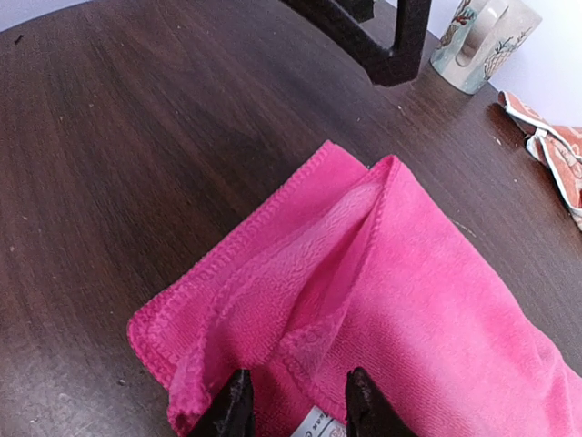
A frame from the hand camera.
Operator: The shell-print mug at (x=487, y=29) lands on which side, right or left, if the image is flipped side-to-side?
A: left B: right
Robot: A
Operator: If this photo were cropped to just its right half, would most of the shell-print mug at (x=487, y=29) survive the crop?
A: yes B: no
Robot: A
